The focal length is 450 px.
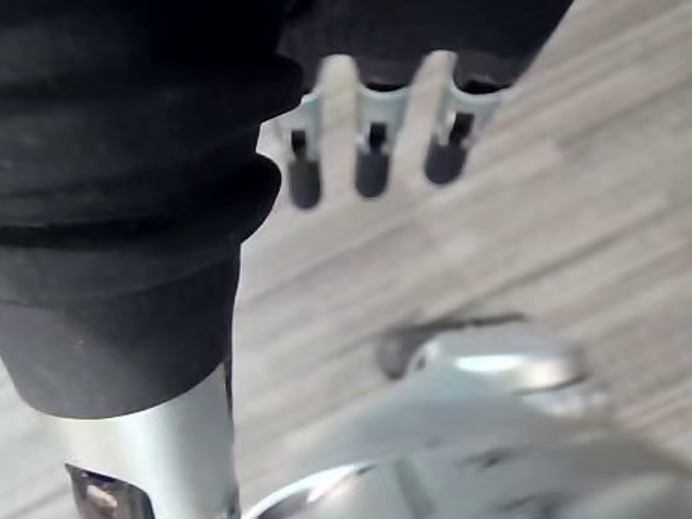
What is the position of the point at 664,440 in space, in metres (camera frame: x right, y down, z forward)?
(0.335, 0.190, 0.485)

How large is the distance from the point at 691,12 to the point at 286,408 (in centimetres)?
70.5

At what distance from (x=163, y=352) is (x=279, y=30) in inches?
1.84

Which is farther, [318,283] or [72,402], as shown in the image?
[318,283]

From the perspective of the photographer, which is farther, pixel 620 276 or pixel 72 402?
pixel 620 276

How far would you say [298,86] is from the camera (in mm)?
67

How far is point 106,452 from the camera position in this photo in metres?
0.065

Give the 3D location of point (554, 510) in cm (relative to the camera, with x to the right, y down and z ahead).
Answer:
(9.3, 11.2, 20.6)

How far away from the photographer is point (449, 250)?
1.807ft

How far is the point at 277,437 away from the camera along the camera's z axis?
539 millimetres

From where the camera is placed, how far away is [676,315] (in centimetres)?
50.5

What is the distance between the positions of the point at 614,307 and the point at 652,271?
0.060m

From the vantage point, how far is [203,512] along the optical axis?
76mm

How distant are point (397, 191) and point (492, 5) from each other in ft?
1.606

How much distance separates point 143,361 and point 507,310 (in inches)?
20.30

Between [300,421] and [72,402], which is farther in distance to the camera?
[300,421]

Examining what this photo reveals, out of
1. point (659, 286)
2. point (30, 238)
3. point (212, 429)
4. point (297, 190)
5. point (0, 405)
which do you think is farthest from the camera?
point (0, 405)

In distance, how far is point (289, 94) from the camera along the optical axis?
0.064m

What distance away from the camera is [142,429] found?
0.215ft

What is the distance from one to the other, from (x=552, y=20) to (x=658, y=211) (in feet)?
1.755

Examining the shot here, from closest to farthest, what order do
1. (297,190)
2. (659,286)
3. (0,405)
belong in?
1. (297,190)
2. (659,286)
3. (0,405)

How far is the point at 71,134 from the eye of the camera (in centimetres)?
4.5

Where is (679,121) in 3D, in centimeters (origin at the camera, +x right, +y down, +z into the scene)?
(40.0, -16.6, 54.1)
